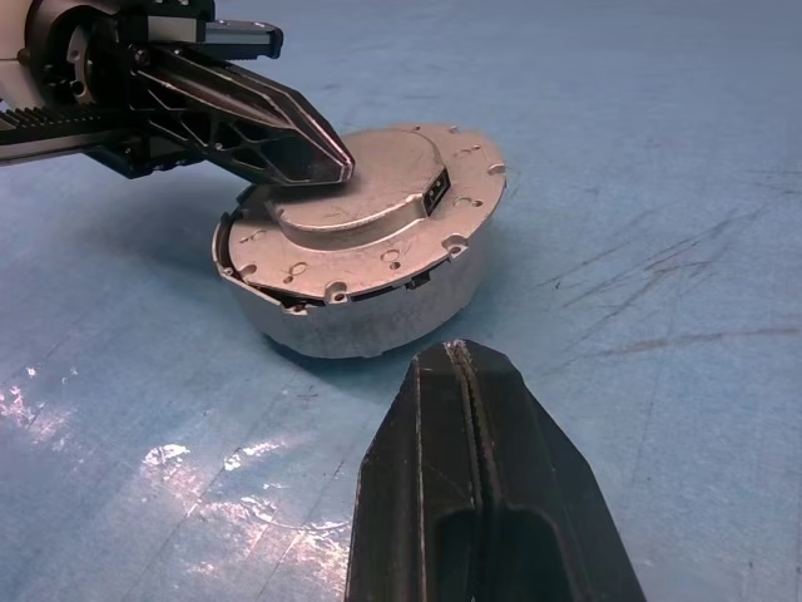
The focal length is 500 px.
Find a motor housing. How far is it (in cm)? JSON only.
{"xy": [376, 320], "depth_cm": 14.3}
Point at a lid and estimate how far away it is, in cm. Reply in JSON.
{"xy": [362, 207], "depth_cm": 14.6}
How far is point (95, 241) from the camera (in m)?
0.243
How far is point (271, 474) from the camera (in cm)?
14.6
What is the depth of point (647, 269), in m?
0.182
